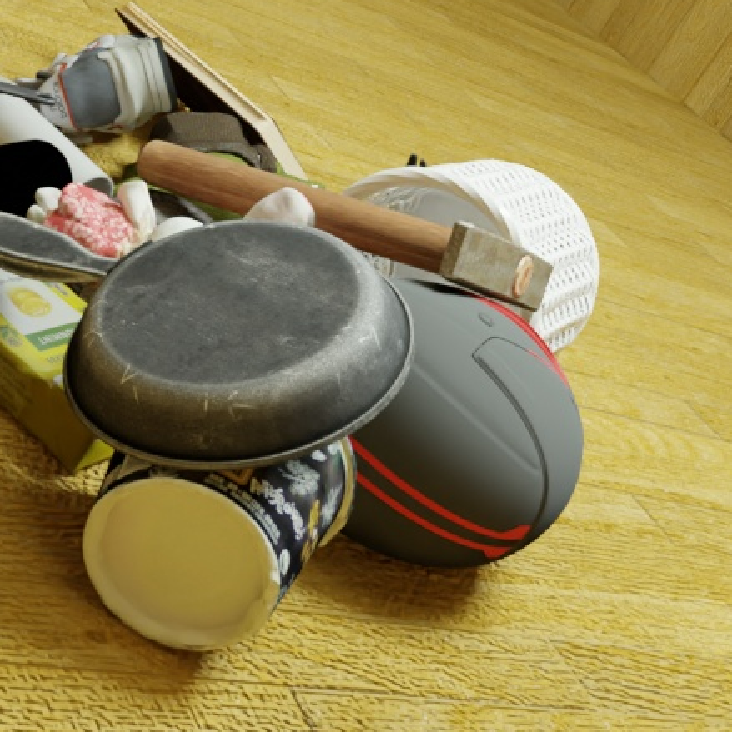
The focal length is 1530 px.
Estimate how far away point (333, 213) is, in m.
1.05
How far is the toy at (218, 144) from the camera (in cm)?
129.2
